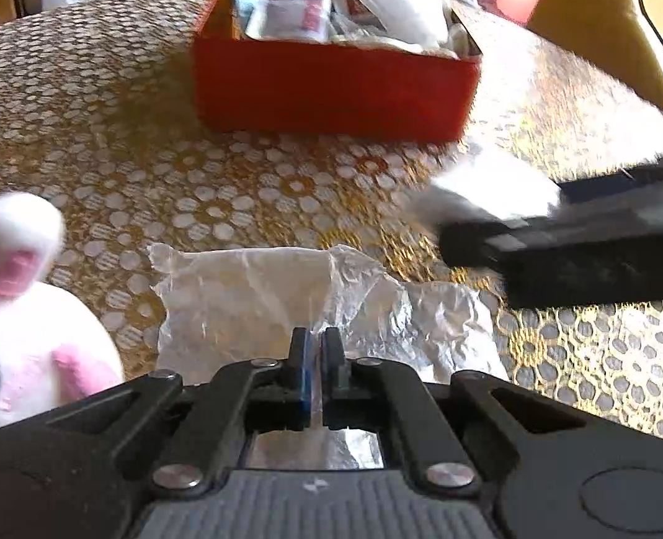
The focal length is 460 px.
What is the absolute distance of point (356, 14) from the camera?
27.4cm

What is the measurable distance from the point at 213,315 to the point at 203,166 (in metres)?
0.104

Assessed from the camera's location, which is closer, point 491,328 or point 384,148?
point 491,328

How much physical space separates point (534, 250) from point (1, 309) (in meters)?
0.134

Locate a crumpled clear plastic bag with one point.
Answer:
(257,293)

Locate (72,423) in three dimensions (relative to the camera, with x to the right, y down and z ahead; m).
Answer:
(-0.046, 0.029, 0.071)

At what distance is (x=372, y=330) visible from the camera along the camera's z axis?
0.618 ft

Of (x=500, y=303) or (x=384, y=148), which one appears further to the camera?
(x=384, y=148)

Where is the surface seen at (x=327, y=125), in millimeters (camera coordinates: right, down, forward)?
(-2, -88, 278)

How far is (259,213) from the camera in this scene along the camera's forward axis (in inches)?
9.30

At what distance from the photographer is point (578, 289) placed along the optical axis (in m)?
0.098

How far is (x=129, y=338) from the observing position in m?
0.183

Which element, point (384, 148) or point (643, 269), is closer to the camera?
point (643, 269)

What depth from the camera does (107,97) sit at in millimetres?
292

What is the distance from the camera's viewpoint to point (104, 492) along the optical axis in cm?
5.3

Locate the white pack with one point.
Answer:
(480, 187)

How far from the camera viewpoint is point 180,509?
54 mm

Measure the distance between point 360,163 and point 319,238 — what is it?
0.217 feet

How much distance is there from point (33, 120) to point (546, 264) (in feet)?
1.077
